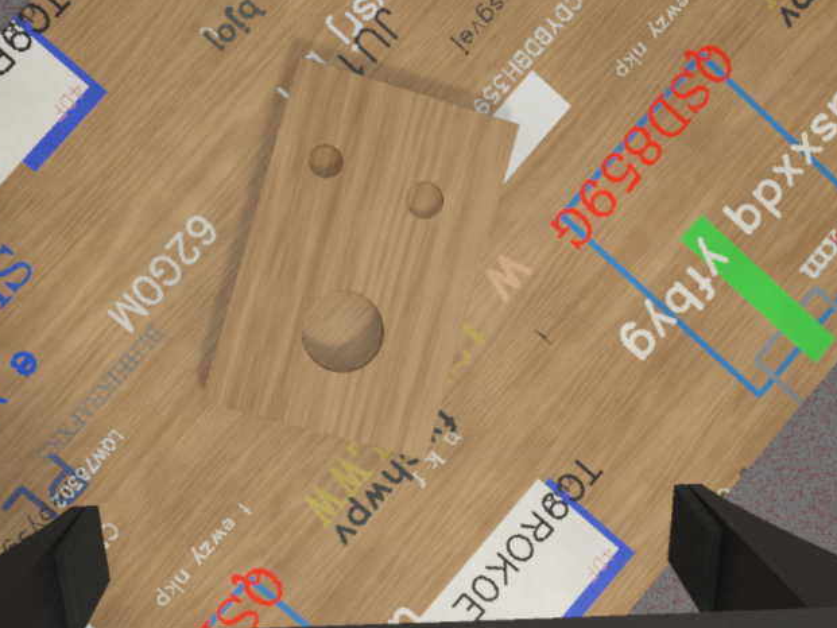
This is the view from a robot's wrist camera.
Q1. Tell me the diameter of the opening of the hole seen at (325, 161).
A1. approximately 17 mm

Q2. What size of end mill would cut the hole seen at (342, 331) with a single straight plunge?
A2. approximately 42 mm

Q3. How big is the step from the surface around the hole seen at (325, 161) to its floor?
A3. approximately 6 mm

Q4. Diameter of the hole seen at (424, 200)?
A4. approximately 19 mm

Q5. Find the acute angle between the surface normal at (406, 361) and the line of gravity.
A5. approximately 0 deg

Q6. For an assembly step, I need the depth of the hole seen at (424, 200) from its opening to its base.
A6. approximately 5 mm

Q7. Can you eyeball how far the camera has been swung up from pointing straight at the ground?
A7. approximately 8 deg

